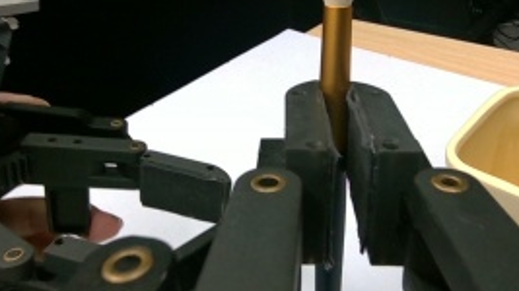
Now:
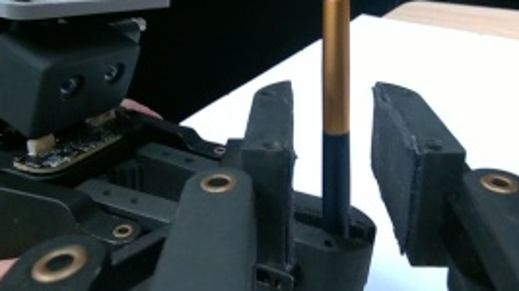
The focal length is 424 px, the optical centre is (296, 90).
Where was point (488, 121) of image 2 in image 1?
hidden
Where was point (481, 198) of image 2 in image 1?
on the gripper
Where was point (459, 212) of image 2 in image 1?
on the gripper
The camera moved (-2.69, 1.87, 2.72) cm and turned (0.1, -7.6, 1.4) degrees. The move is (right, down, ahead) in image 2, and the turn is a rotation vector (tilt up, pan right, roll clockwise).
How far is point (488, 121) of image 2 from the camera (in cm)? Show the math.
Same point in image 1: hidden, so can't triangulate
Estimated depth ≈ 35.8 cm
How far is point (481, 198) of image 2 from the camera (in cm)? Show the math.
Same point in image 1: it moves with the camera, so can't triangulate
Estimated depth ≈ 6.7 cm
